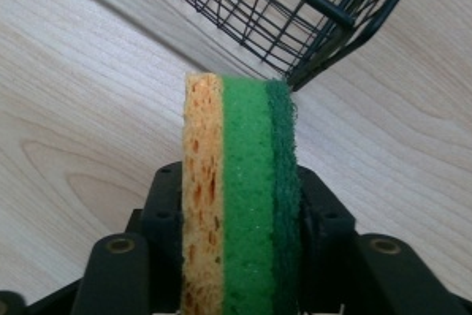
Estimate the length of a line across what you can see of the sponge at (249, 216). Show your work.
Physical size ~ 2.5 cm
Edges: (184, 215), (296, 217)
Size in pixels = sqrt((296 - 184)**2 + (217 - 215)**2) = 112 px
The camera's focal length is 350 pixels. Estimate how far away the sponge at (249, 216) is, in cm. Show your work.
Distance from the camera = focal length * physical size / size in pixels = 350 * 2.5 / 112 = 7.8 cm
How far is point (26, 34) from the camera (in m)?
0.173
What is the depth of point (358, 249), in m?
0.070
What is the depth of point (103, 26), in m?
0.172
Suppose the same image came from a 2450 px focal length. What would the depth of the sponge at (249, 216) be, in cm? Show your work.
Distance from the camera = focal length * physical size / size in pixels = 2450 * 2.5 / 112 = 54.7 cm
